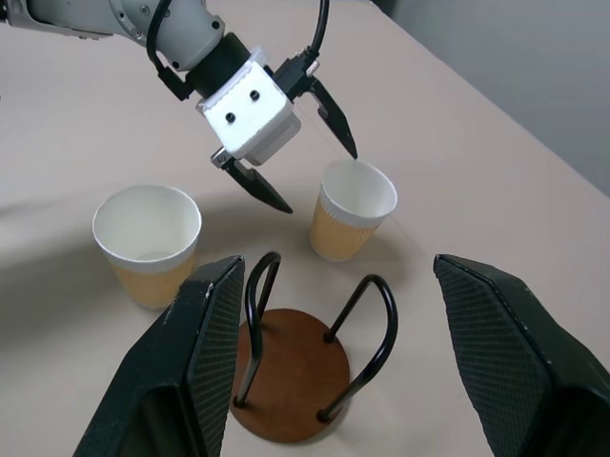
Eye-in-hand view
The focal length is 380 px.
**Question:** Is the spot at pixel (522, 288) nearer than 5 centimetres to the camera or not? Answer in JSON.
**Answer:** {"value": false}

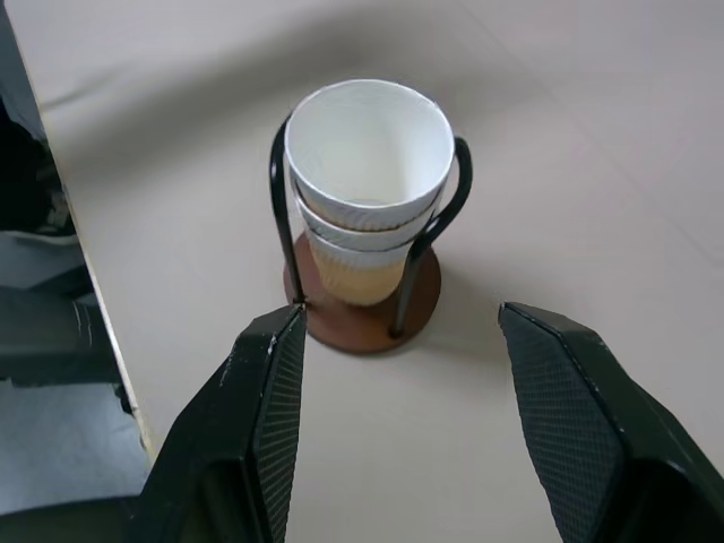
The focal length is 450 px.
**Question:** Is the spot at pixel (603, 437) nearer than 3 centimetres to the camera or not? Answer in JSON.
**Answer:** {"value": false}

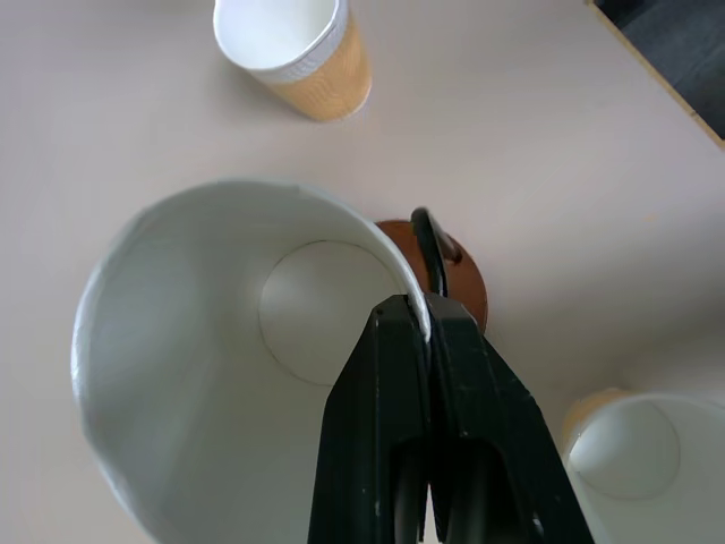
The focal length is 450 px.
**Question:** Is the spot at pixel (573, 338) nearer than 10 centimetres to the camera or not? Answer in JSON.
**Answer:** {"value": false}

